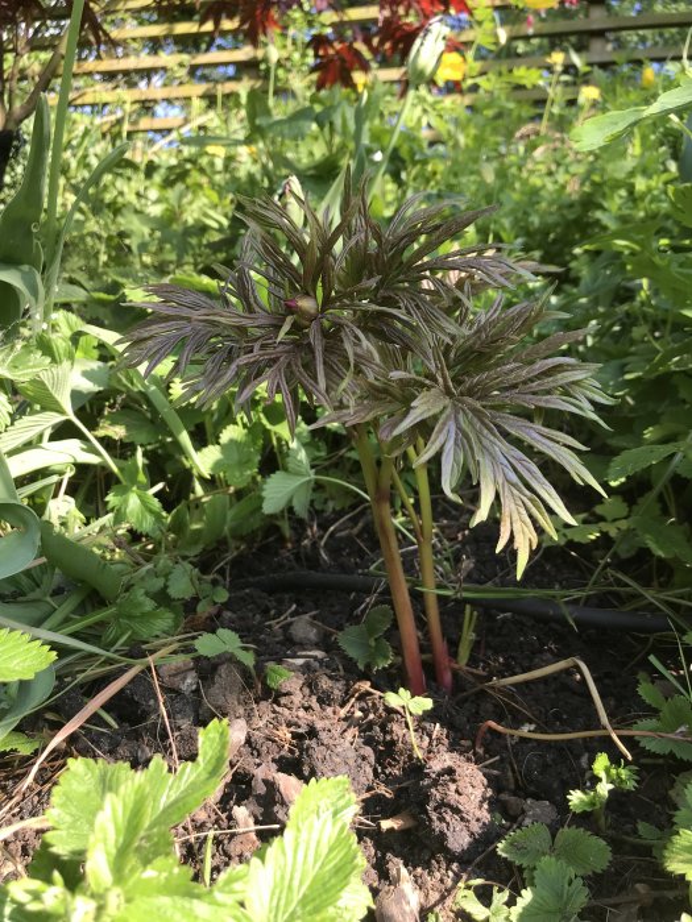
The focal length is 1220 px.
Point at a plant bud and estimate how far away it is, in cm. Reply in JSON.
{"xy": [426, 53], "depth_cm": 95.3}
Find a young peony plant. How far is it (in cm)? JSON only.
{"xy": [390, 368], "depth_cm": 67.1}
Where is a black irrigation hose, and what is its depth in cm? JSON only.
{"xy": [483, 602], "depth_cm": 80.2}
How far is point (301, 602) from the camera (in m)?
0.85
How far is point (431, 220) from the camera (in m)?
0.67
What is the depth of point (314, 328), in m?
0.64
